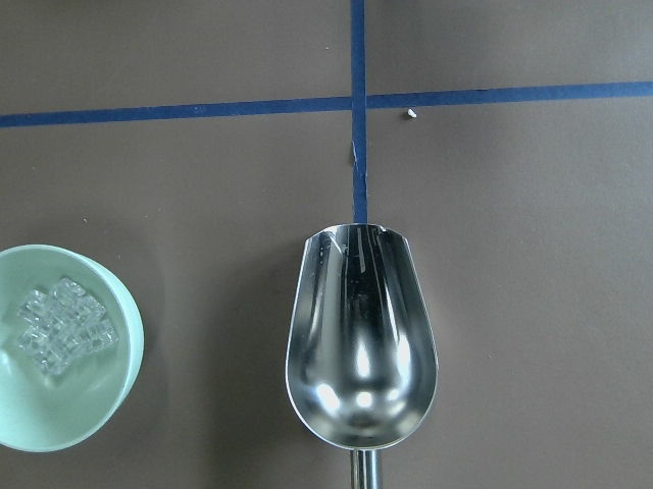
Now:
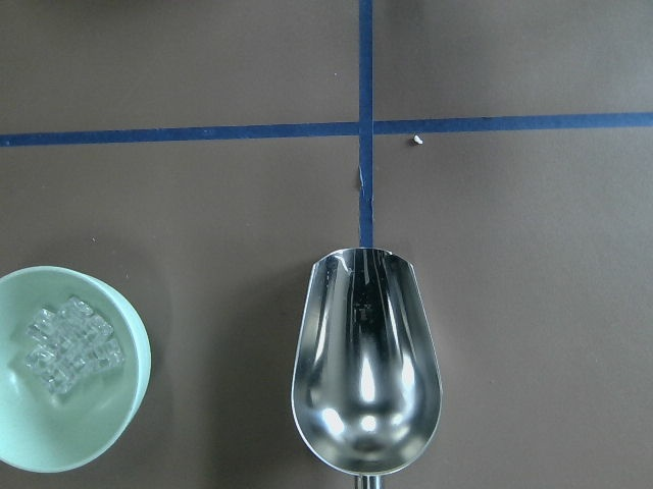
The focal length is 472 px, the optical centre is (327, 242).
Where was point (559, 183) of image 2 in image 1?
[556, 155]
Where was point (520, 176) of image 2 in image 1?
[516, 149]
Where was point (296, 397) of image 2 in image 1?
[290, 373]
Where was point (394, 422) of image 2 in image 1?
[390, 397]
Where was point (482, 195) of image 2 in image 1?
[477, 168]
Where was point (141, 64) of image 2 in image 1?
[130, 41]
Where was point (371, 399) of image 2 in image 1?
[367, 376]
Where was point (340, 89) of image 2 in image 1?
[332, 63]
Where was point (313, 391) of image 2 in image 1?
[308, 368]
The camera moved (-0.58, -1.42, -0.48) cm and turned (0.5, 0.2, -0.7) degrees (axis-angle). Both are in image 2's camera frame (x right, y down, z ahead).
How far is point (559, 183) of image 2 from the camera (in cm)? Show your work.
Match in image 1: (556, 155)
Lens distortion: small
Corrected for the turn = (556, 155) rotated by (-0.5, -0.2, 0.7) degrees = (555, 162)
Shift in y = 162 - 183 = -21 px
Pixels from centre = 162 - 242 = -80 px
Depth = (focal length × move down - pixels from centre × move ahead) / shift = (472 × (-1.42) - (-80) × (-0.48)) / (-21) = (-670.24 - 38.4) / (-21) = -708.64 / (-21) = 33.7 cm
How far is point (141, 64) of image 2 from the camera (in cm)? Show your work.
Match in image 1: (130, 41)
Lens distortion: small
Corrected for the turn = (130, 41) rotated by (-0.5, -0.2, 0.7) degrees = (131, 43)
Shift in y = 43 - 64 = -21 px
Pixels from centre = 43 - 242 = -199 px
Depth = (focal length × move down - pixels from centre × move ahead) / shift = (472 × (-1.42) - (-199) × (-0.48)) / (-21) = (-670.24 - 95.52) / (-21) = -765.76 / (-21) = 36.5 cm
